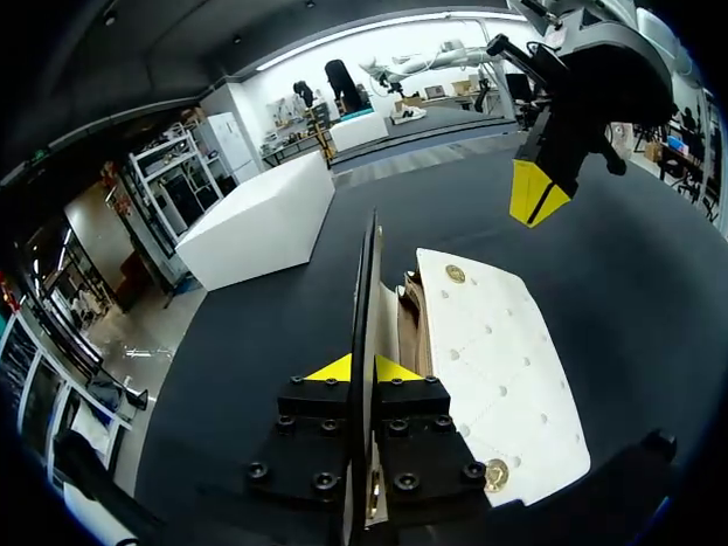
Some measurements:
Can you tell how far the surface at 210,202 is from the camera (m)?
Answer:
3.185
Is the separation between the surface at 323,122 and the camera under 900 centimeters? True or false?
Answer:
true
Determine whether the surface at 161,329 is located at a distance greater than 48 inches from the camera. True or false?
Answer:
true
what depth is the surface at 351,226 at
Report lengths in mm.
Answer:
539
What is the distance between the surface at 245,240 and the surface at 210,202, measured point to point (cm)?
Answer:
361.2
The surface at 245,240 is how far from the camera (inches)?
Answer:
17.6
